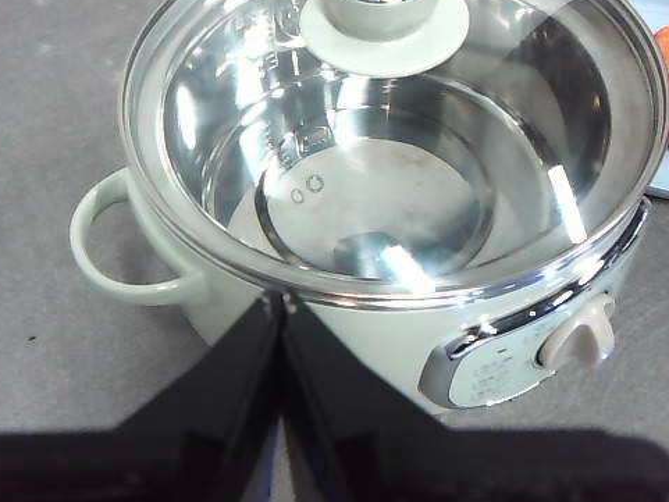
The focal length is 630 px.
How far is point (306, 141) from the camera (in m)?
0.383
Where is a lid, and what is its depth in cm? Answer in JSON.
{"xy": [349, 174], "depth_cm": 37.7}
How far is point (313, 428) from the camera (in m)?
0.085
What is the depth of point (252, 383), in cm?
9.3
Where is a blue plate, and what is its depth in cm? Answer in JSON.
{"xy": [665, 3], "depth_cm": 48.3}
